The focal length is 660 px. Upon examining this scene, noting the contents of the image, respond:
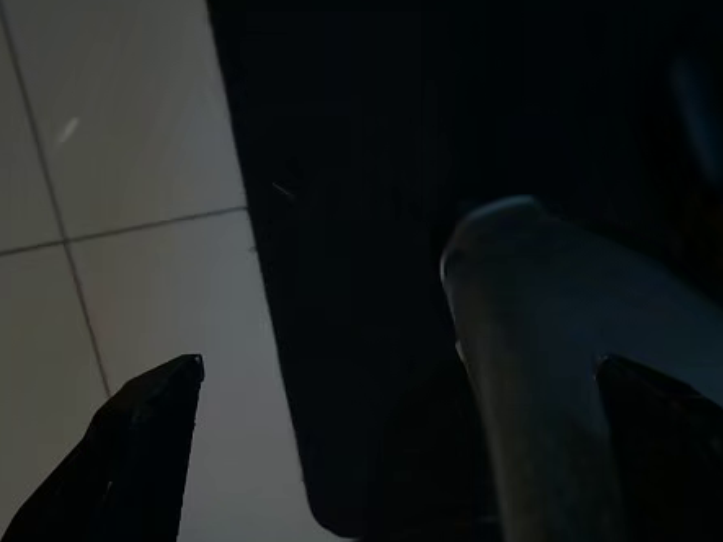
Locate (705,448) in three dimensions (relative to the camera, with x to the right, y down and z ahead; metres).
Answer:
(0.042, 0.021, 0.078)

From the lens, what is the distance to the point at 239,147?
583mm

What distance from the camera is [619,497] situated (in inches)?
4.18

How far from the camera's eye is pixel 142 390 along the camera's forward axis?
89 millimetres

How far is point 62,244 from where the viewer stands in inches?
23.89

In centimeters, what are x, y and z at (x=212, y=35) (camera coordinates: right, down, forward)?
(-12.8, -20.3, 56.8)

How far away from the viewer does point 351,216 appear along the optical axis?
0.58m

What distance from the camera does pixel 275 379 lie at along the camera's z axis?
627mm

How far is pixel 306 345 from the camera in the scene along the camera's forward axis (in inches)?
24.24

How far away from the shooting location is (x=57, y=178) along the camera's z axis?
59.4 cm

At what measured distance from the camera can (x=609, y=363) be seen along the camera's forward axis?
0.345 feet

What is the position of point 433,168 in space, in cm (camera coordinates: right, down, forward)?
(6.1, -8.7, 56.6)

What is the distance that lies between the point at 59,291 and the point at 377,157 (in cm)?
32.7
